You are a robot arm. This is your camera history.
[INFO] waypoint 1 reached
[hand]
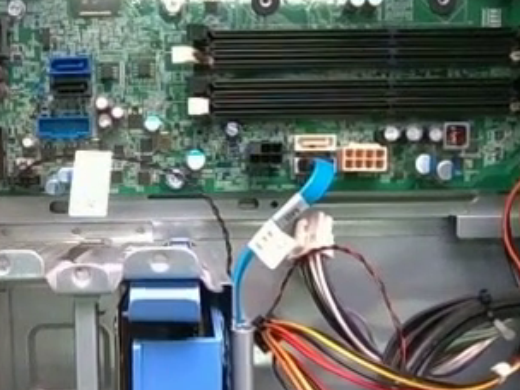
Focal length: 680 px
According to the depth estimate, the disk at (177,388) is 15.4 cm from the camera.
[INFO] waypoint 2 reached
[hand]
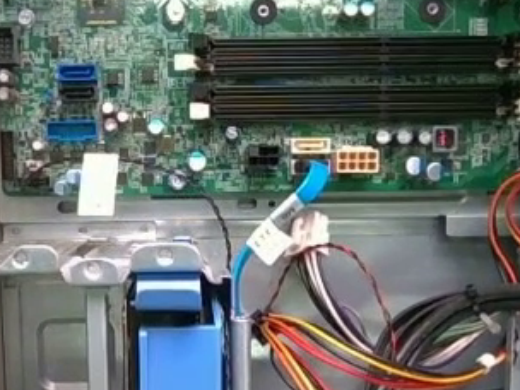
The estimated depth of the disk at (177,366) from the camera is 16.8 cm.
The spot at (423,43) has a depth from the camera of 31.7 cm.
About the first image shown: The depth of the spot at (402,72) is 30.2 cm.
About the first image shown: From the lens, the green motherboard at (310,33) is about 29.4 cm away.
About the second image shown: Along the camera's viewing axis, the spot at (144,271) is 16.7 cm out.
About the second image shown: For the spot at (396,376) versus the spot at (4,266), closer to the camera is the spot at (4,266).
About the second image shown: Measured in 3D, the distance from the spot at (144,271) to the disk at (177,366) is 2.6 cm.
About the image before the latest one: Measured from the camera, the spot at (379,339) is 31.3 cm away.
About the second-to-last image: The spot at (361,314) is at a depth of 31.3 cm.
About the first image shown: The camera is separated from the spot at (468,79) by 30.3 cm.
